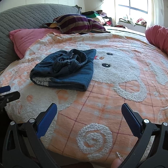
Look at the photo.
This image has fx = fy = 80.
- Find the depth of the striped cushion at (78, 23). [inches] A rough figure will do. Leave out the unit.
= 24
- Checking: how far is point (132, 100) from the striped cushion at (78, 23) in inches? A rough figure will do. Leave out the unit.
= 31
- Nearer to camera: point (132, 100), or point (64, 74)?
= point (132, 100)
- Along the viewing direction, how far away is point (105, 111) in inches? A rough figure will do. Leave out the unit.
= 6
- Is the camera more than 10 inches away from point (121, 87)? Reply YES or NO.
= NO.
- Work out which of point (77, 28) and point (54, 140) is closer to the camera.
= point (54, 140)
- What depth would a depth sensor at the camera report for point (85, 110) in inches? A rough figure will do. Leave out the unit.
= 6
